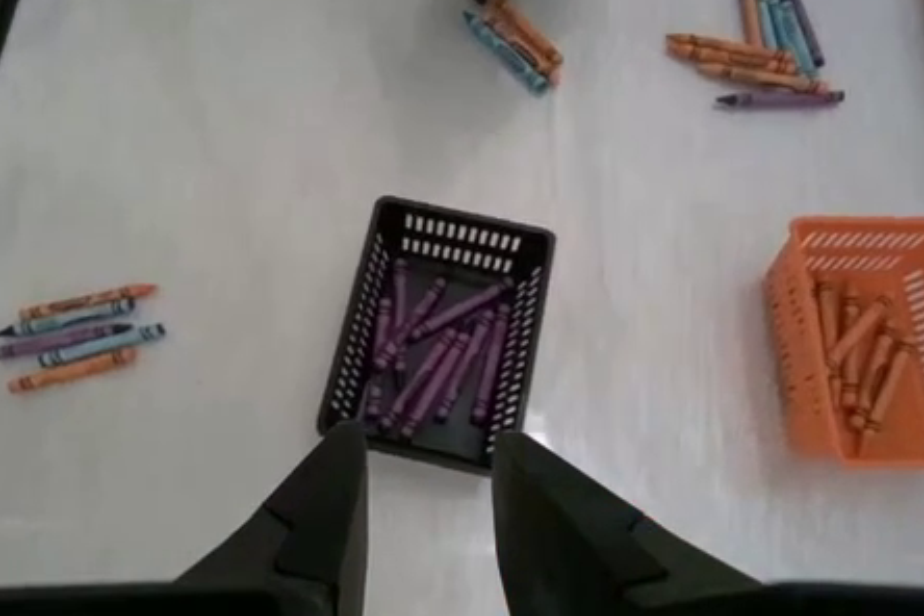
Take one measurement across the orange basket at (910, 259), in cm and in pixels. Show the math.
True size ≈ 15.2 cm
Edges: (895, 219), (895, 467)
Size in the image = 467 - 219 = 248 px
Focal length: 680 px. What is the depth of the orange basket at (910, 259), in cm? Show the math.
Distance = focal length × true size / size in the image = 680 × 15.2 / 248 = 41.7 cm
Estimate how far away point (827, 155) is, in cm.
48.5
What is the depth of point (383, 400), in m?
0.43
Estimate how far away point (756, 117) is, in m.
0.50
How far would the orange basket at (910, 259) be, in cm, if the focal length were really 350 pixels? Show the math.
Distance = focal length × true size / size in the image = 350 × 15.2 / 248 = 21.5 cm
